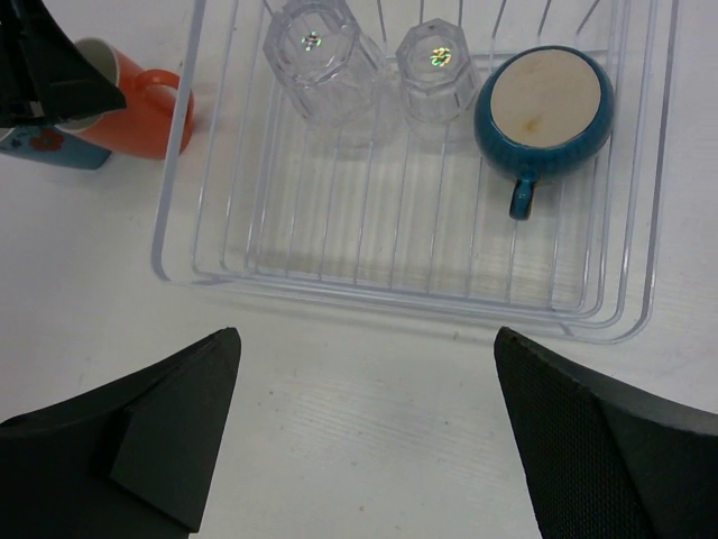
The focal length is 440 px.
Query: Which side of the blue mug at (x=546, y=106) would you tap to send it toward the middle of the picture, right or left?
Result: Right
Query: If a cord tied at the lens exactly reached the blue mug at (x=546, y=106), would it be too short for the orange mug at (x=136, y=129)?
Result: Yes
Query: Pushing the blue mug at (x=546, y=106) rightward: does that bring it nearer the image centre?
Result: No
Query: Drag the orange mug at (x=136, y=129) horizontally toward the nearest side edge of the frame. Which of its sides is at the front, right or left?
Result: Left
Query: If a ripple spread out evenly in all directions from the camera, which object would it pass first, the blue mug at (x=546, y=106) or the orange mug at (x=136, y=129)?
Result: The blue mug
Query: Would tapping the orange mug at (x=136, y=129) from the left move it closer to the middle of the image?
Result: Yes
